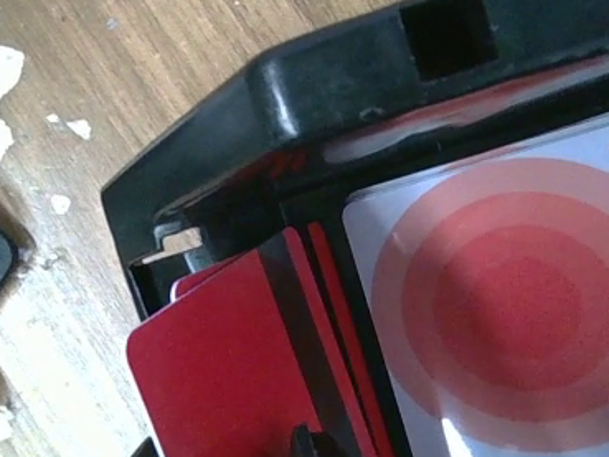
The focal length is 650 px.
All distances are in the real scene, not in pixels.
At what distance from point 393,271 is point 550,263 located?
2.7 centimetres

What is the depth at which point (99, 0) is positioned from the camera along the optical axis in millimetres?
141

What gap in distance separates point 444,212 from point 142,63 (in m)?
0.072

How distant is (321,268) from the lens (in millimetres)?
123

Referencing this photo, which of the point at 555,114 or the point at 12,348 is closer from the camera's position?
the point at 555,114

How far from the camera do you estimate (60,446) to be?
14.8cm

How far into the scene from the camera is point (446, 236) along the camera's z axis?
4.77 inches

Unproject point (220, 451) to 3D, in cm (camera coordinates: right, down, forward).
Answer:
(-1.1, 2.9, 8.3)

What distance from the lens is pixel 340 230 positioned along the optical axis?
0.418 ft

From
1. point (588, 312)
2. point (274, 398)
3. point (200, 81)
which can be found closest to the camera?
point (274, 398)

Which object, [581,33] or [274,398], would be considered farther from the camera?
[274,398]

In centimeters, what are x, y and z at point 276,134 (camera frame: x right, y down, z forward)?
(-0.3, -0.9, 6.1)

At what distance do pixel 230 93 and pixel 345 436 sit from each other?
0.067 metres

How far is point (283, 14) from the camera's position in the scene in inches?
5.38

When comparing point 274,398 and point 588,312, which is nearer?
point 274,398

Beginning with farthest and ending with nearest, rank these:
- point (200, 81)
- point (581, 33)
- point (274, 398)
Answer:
point (200, 81), point (274, 398), point (581, 33)

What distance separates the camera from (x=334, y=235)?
128mm

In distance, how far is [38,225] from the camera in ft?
0.477

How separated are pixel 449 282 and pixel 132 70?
81 millimetres

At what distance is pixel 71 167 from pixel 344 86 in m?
0.102

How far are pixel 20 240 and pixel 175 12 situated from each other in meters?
0.063

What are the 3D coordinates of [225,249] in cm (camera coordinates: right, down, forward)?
(-1.2, 0.3, 10.0)

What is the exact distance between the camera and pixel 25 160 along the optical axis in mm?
145
